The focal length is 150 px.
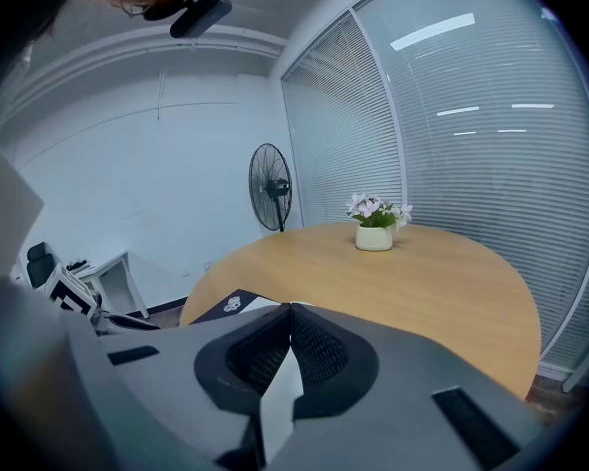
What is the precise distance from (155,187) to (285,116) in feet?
5.297

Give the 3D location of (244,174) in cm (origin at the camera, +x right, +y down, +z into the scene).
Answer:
(-55.4, -67.3, 154.0)

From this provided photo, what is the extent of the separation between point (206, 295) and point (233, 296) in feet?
0.274

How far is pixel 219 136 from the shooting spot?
1.338 metres

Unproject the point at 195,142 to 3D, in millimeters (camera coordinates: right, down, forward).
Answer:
(-1036, -962, 1235)

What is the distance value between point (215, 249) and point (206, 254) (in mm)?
113

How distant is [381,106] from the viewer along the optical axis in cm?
68.1

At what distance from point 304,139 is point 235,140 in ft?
2.519

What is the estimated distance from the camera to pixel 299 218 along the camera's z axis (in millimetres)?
1746

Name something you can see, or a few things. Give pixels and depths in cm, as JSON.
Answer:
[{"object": "cover logo", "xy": [233, 304], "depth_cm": 30.0}]

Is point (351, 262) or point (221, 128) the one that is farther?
point (221, 128)

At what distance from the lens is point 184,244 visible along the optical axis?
53.70 inches

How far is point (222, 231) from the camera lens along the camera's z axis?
1.539 meters

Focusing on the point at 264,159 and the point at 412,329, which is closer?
the point at 412,329

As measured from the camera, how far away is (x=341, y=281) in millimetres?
345

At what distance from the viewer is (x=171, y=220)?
4.156 ft

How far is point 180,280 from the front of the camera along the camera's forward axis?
4.535 feet

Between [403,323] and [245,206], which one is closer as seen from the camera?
[403,323]
